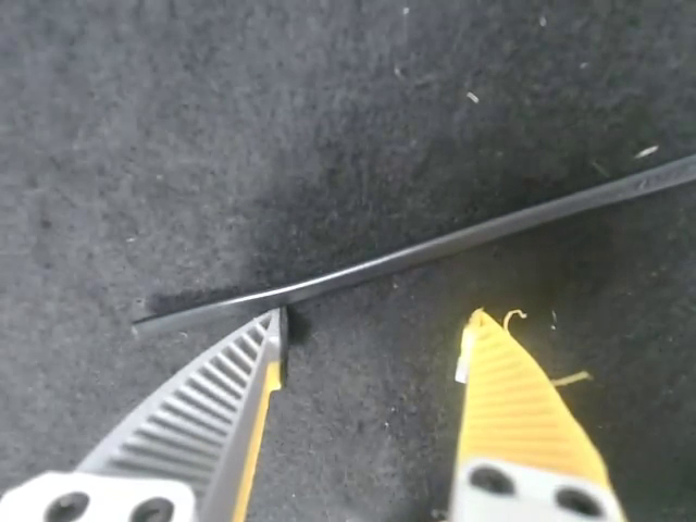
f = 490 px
1. Quick one: depth of the surface at (434, 186), in inches? Return JSON.
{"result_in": 4.9}
2. Is the surface at (436, 71) at a shallower depth than the surface at (438, 436)? Return JSON.
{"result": true}
3. Check whether the distance from the camera to the surface at (486, 148) is below 9.3 inches. Return JSON.
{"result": true}
4. How much distance separates the camera from the surface at (104, 20), in inches? Return JSON.
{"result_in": 4.6}
5. Please report the distance between the lens and the surface at (591, 114). I need it in inches. Return JSON.
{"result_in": 4.6}
6. what depth is the surface at (621, 81) at
I need it in inches. Return JSON.
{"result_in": 4.5}
